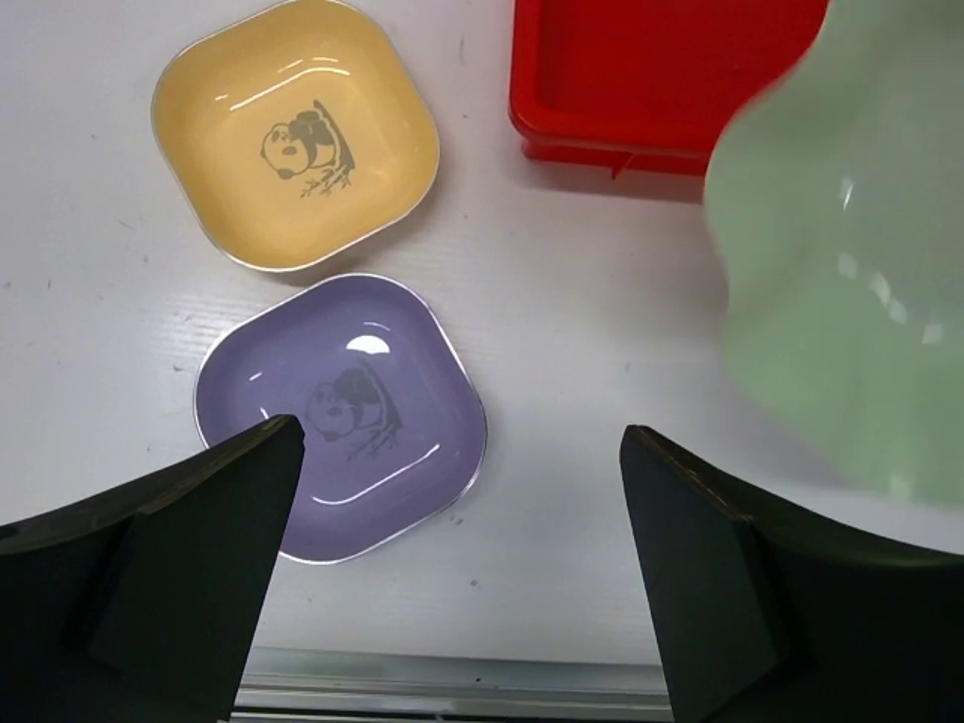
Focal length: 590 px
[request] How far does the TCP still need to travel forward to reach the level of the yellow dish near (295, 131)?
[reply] 26 centimeters
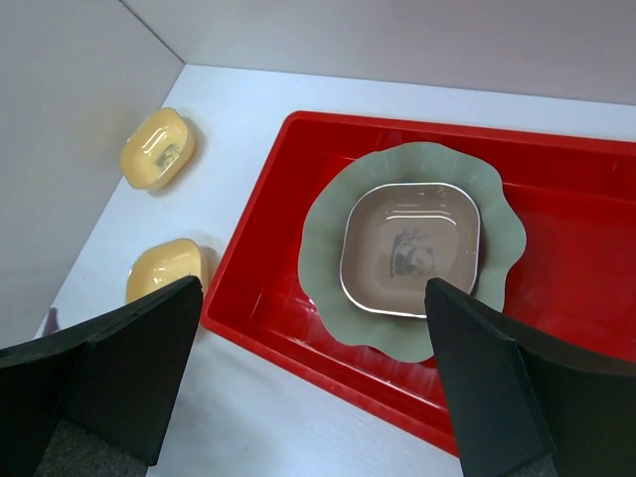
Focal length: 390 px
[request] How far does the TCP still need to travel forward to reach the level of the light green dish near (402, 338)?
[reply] 8 centimeters
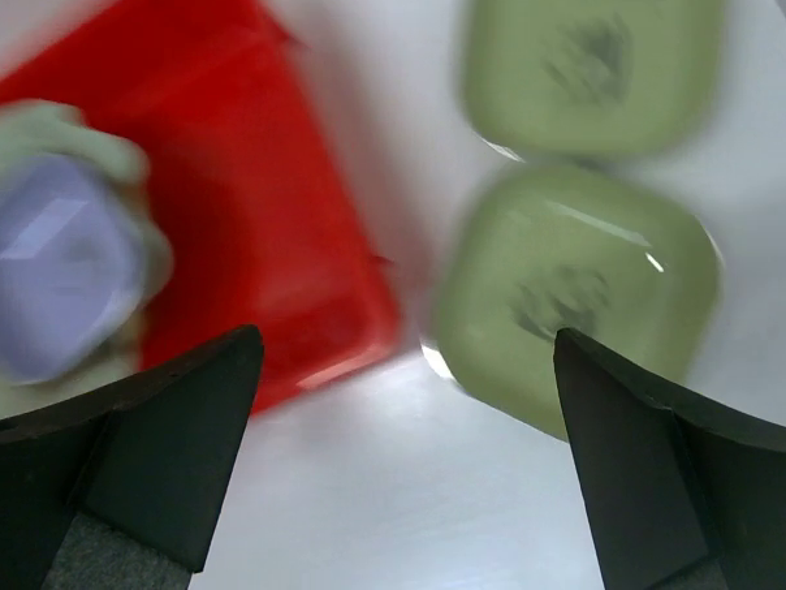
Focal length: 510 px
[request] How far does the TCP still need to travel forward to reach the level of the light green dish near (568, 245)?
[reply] 14 centimeters
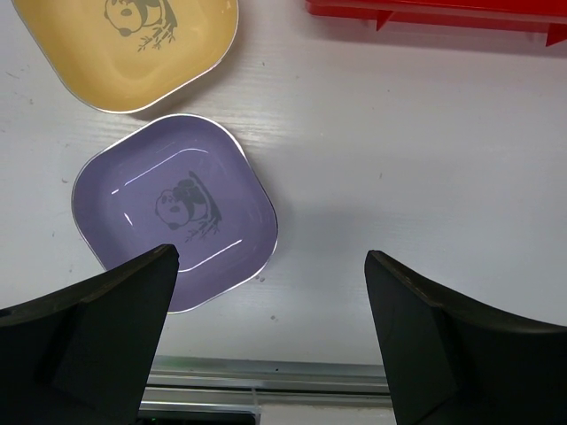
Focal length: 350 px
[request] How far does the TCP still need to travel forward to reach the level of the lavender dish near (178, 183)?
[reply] 13 centimeters
